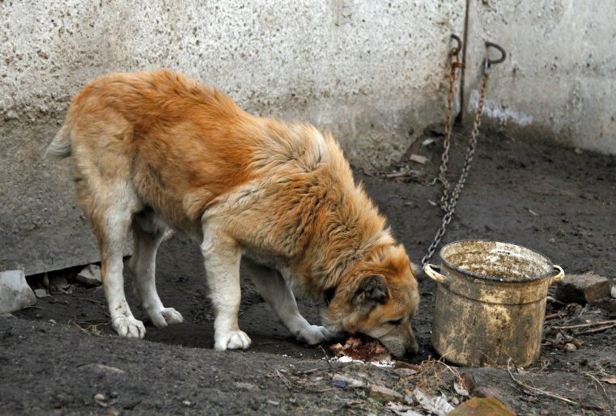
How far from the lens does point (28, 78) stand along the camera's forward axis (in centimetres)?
670

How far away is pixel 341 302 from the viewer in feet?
19.0

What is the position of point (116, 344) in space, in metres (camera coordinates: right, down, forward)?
(-1.13, 0.81, 5.02)

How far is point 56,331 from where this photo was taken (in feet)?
17.0

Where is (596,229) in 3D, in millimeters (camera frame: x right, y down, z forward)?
(2816, 209, 8281)

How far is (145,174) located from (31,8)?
1.69 meters

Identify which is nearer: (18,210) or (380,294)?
(380,294)

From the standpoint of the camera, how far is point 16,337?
4898mm

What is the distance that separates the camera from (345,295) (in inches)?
226

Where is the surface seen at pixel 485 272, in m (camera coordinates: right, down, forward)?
(1.28, 0.47, 6.16)

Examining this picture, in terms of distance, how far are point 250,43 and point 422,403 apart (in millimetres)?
4373

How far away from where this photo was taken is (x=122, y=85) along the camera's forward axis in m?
6.13

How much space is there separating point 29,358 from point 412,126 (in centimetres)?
600

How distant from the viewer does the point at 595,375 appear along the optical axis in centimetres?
534

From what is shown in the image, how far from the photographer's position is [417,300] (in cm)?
585

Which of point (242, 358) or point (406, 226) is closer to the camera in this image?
point (242, 358)

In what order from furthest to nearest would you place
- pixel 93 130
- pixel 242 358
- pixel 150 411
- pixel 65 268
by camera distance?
pixel 65 268 → pixel 93 130 → pixel 242 358 → pixel 150 411

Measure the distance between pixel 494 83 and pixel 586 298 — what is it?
4.07 m

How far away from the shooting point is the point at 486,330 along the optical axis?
5516 millimetres

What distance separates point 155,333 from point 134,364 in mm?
1747

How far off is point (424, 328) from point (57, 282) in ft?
10.4

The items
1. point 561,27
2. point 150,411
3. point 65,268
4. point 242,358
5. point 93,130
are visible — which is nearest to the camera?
point 150,411

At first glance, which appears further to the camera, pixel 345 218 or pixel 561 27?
pixel 561 27
